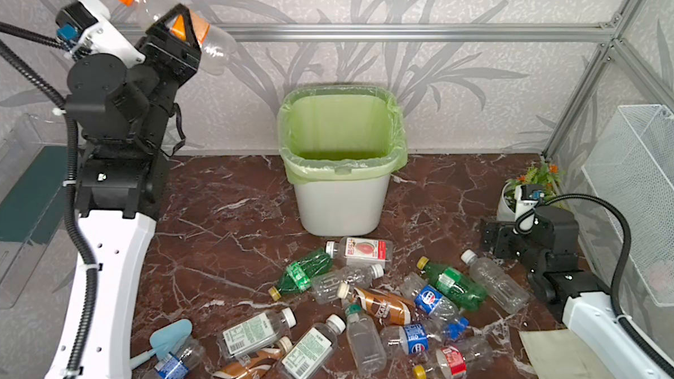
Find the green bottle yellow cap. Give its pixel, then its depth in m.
(447, 280), 0.917 m
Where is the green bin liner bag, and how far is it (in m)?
(327, 133), 1.052 m
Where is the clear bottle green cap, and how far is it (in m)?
(364, 334), 0.896 m
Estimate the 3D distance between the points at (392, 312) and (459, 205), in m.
0.400
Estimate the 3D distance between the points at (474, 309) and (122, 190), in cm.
73.9
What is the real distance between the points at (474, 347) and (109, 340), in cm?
71.4
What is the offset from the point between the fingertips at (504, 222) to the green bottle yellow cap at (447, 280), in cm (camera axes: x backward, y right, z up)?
-5.1, -10.4, -13.1
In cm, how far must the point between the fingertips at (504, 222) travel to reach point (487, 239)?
10.0
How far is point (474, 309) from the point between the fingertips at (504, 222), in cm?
19.8
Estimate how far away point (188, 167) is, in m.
1.220
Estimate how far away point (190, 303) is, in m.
0.941
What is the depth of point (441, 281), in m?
0.919
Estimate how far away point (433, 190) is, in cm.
116.3
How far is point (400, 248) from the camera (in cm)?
103.4
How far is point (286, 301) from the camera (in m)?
0.944
